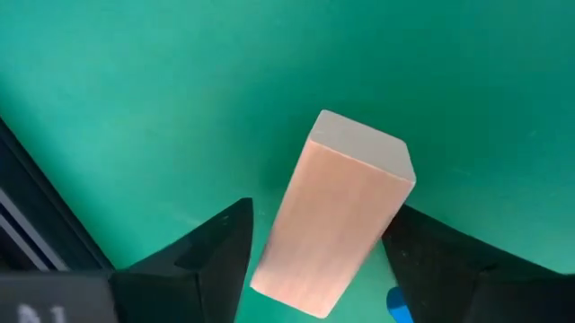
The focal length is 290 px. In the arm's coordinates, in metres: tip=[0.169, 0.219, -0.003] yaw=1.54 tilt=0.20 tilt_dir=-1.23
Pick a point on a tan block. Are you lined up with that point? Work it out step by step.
Tan block: pixel (346, 202)
Where the gripper would land: (316, 215)
Gap right in the picture ≈ 0.009 m
Gap up in the picture ≈ 0.019 m
Picture right, in the arm's axes = (cos(yaw), sin(yaw)) = (cos(1.54), sin(1.54)) = (0.031, 1.000)
Picture up, in the arm's axes = (-sin(yaw), cos(yaw)) = (-1.000, 0.031)
Move = gap right × picture right + gap up × picture up = 0.009 × (0.031, 1.000) + 0.019 × (-1.000, 0.031) = (-0.019, 0.010) m
New position = tip + move = (0.169, 0.219) + (-0.019, 0.010) = (0.150, 0.229) m
Distance to move = √((-0.019)² + 0.010²) = 0.021 m
Lined up (within 0.02 m)? 0.021 ≥ 0.02, so no
